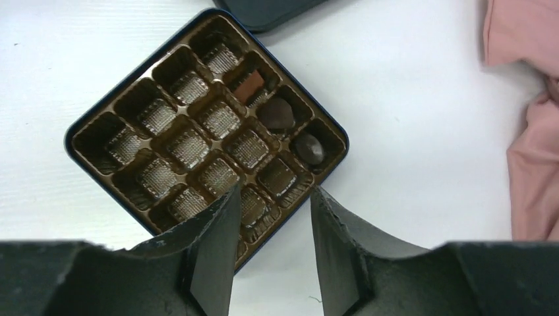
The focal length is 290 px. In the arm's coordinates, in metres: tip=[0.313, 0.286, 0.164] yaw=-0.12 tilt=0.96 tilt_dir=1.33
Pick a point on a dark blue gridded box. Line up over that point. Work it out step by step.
Dark blue gridded box: at (173, 138)
Spot straight below the gripper: (254, 184)
Gap right in the picture ≈ -0.079 m
Gap up in the picture ≈ 0.045 m
Picture right, in the arm's axes = (cos(yaw), sin(yaw)) = (cos(-0.12), sin(-0.12)) = (0.993, -0.120)
Picture up, in the arm's axes = (-sin(yaw), cos(yaw)) = (0.120, 0.993)
Move = gap right × picture right + gap up × picture up = -0.079 × (0.993, -0.120) + 0.045 × (0.120, 0.993) = (-0.073, 0.054) m
New position = tip + move = (0.313, 0.286) + (-0.073, 0.054) = (0.240, 0.340) m
Length of the move = √((-0.073)² + 0.054²) = 0.091 m
Lined up before moving (within 0.02 m)? 0.091 ≥ 0.02, so no
